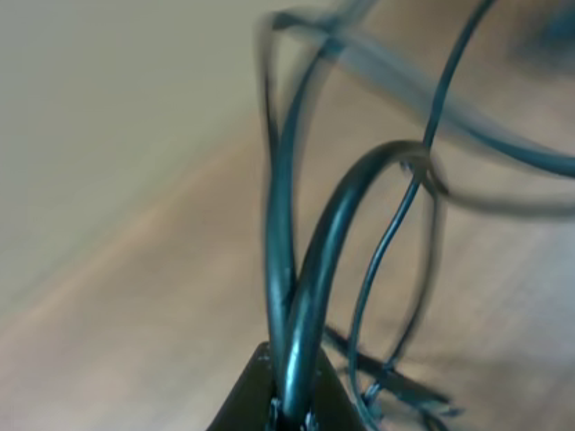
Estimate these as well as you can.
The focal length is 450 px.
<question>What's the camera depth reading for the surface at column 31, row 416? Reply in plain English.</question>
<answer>Along the camera's viewing axis, the surface at column 31, row 416 is 440 mm out.</answer>
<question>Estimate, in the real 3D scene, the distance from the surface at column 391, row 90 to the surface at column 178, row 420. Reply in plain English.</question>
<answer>The actual distance between the surface at column 391, row 90 and the surface at column 178, row 420 is close to 428 mm.</answer>
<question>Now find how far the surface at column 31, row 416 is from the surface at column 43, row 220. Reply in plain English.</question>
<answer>A straight line from the surface at column 43, row 220 to the surface at column 31, row 416 would be 202 mm long.</answer>
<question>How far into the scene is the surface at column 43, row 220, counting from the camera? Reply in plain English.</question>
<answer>The surface at column 43, row 220 lies at roughly 502 mm from the camera.</answer>
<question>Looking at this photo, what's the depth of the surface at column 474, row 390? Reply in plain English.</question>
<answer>The scene depth at the surface at column 474, row 390 is 342 mm.</answer>
